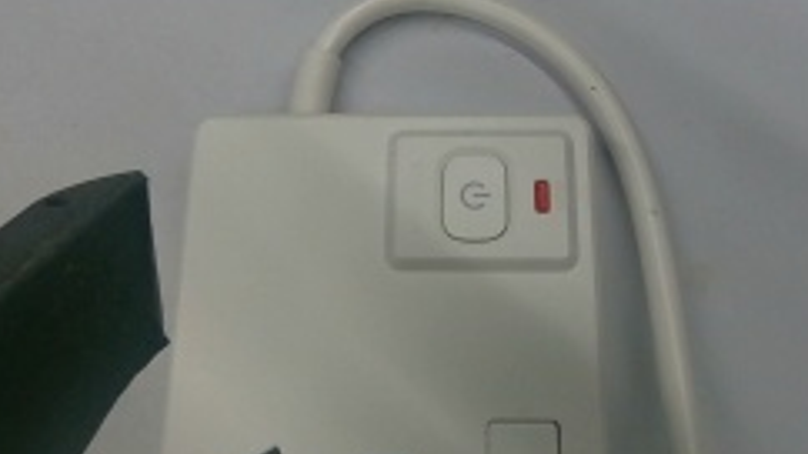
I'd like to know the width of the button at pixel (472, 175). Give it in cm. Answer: Around 1.2 centimetres
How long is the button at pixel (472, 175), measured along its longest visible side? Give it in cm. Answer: Around 1.8 centimetres
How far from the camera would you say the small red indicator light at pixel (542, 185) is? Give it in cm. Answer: Around 14.8 centimetres
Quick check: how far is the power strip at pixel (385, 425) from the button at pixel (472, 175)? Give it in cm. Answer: Around 5.2 centimetres
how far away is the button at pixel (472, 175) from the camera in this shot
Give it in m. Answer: Around 0.149 metres
